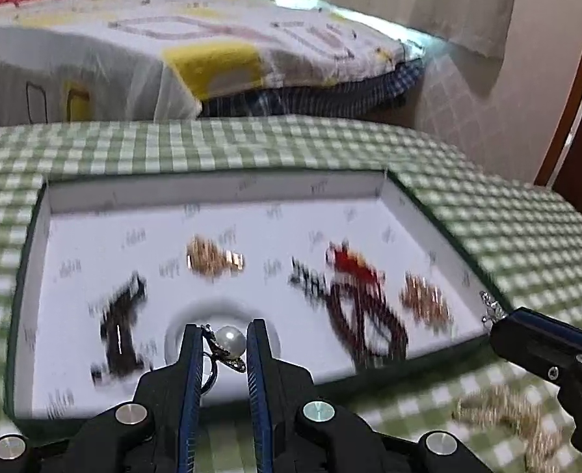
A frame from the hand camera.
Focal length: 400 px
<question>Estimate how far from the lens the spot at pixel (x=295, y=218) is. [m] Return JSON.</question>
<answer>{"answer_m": 0.357}</answer>
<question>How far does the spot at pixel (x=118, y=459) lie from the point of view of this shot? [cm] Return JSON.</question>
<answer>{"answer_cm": 5.8}</answer>
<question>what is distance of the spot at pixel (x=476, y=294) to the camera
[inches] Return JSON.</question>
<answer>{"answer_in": 11.9}</answer>
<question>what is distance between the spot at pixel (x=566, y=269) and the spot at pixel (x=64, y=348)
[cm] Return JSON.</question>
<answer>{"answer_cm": 52.0}</answer>
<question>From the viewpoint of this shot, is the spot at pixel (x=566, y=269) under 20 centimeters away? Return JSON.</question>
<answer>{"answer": false}</answer>
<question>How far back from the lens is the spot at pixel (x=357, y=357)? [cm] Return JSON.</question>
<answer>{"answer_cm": 24.9}</answer>
